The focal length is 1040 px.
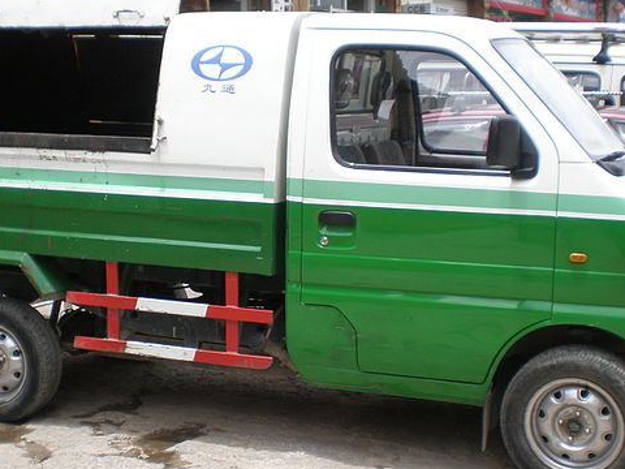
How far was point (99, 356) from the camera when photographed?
6838 mm

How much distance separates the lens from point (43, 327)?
5.50m

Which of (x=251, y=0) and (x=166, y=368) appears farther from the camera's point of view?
(x=251, y=0)

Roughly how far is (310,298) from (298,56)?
3.76 feet

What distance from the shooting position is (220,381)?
646 cm

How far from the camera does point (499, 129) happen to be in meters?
4.52

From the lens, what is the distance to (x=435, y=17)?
16.0 ft

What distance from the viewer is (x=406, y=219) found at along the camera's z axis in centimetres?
473

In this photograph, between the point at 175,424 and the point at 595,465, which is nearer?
the point at 595,465

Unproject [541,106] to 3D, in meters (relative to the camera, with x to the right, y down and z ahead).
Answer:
(1.01, -0.57, 4.66)

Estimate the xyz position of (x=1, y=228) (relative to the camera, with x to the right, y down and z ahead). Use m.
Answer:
(-1.63, -0.03, 5.43)

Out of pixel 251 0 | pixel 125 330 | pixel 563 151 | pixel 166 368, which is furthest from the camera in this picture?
pixel 251 0

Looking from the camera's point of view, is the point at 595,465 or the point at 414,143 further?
the point at 414,143

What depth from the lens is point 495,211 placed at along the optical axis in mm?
4610

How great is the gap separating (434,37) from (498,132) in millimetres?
602

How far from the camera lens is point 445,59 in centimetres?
492

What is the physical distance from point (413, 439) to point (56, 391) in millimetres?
2018

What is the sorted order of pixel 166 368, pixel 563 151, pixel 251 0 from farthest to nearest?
pixel 251 0 > pixel 166 368 > pixel 563 151

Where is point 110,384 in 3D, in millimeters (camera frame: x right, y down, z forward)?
(-1238, 919, 6322)

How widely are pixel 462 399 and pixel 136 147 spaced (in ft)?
6.54

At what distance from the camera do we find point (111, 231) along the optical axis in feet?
17.1

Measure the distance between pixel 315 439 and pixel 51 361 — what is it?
4.77 feet

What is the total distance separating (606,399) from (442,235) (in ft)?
3.32
